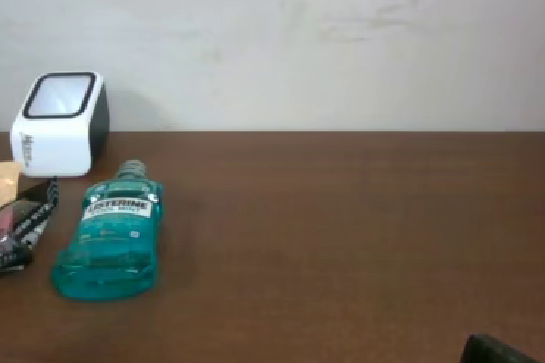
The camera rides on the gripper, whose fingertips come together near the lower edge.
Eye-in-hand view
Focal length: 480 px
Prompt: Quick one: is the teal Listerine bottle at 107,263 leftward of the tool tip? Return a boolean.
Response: True

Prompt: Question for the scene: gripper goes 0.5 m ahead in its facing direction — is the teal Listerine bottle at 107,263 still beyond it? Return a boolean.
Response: False

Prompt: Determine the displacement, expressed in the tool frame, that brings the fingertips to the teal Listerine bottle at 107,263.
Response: 0.084 m left, 0.129 m down, 0.224 m forward

